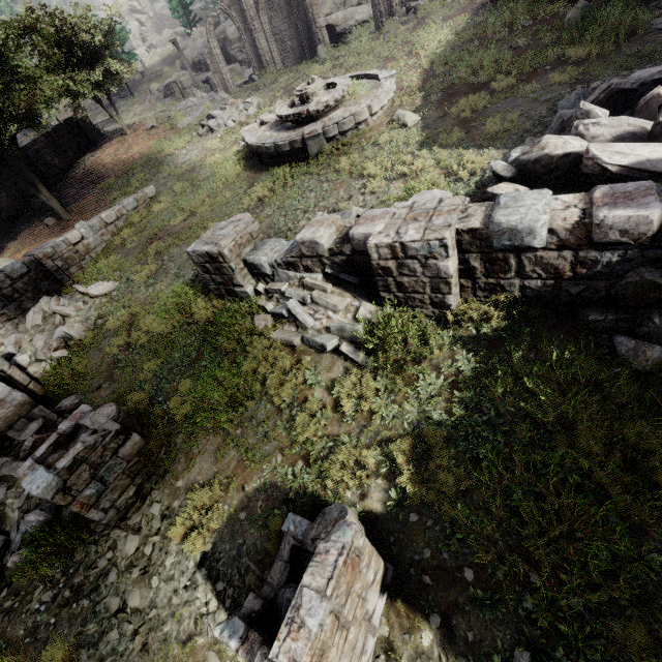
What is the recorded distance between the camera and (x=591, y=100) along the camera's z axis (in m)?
6.44

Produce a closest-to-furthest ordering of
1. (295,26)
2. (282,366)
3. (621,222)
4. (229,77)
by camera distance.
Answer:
(621,222)
(282,366)
(295,26)
(229,77)

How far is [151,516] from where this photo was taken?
550cm

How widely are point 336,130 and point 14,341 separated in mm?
12538

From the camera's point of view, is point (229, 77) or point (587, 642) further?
point (229, 77)

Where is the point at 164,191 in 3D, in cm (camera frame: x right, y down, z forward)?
(-777, -651, 1550)

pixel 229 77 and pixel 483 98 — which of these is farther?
pixel 229 77

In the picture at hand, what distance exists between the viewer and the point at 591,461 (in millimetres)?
3607

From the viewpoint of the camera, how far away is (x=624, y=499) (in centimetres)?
340

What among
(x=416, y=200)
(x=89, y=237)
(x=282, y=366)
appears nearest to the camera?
(x=416, y=200)

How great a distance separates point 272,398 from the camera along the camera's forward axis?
595 cm

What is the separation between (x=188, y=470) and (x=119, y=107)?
6031 centimetres

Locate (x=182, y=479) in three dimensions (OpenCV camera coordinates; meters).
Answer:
(-2.57, 2.57, 5.73)

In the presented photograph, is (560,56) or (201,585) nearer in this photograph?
(201,585)

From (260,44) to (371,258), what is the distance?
24.3m

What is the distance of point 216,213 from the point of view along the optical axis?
12125 mm

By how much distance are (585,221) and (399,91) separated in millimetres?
11128

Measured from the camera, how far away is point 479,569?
3.70 m

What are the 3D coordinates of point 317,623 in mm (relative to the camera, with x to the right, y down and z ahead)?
(-104, 2186, 2477)

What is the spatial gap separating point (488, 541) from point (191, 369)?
6171mm

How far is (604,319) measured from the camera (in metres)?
4.63

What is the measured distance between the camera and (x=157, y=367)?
7910mm

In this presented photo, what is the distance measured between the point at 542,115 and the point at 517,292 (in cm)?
584
